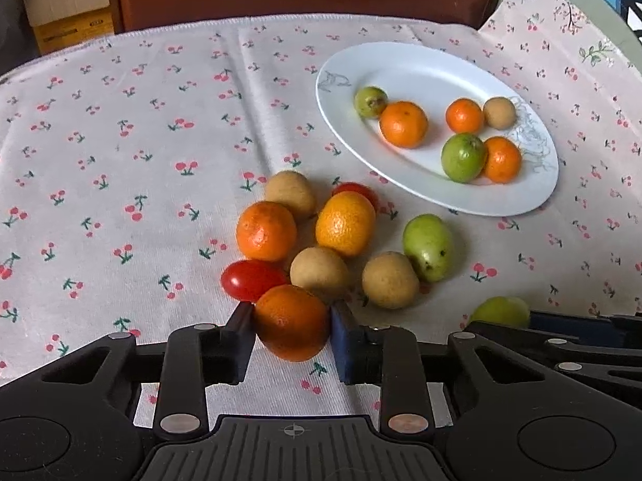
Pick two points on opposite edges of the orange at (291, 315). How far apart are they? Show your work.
Actual size: about 3.0 cm
Edges: (291, 285), (291, 361)
Apparent size = 361 - 285 = 76 px
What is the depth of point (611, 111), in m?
0.283
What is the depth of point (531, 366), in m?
0.075
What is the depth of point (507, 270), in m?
0.206
